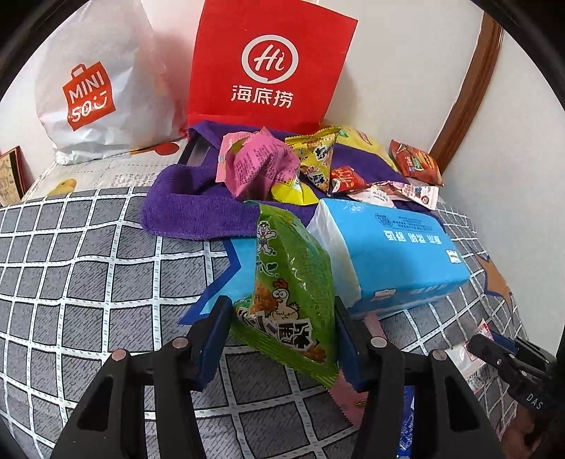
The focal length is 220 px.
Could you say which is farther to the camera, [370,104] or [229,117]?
[370,104]

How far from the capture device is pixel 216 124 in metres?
0.286

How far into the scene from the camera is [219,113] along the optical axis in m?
0.286

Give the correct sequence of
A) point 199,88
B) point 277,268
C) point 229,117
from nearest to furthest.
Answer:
point 277,268
point 199,88
point 229,117

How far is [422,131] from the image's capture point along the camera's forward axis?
1.550ft

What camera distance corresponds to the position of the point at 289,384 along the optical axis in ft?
0.390

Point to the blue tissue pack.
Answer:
[388,254]

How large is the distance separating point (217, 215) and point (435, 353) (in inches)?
6.45

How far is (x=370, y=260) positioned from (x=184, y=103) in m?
0.374

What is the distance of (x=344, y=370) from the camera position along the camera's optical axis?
7.7 cm

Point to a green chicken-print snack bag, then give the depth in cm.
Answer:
(293,282), 8.4 cm

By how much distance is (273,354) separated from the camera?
97mm

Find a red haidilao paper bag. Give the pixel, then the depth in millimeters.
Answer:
(265, 64), 237 millimeters

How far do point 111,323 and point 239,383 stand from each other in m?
0.097

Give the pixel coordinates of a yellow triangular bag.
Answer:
[314,155]

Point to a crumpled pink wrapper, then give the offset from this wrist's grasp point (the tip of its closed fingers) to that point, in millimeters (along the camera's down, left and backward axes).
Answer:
(254,166), offset (-95, 18, -28)

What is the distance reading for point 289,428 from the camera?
97mm

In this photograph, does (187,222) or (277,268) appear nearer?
(277,268)

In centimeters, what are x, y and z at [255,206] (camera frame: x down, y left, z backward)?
(-3.1, 1.8, -16.7)

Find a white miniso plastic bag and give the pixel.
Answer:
(95,81)

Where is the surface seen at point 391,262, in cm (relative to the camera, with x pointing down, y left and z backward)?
(1.1, -7.6, -13.2)

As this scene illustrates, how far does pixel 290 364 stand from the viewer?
0.094m

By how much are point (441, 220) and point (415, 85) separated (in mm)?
362
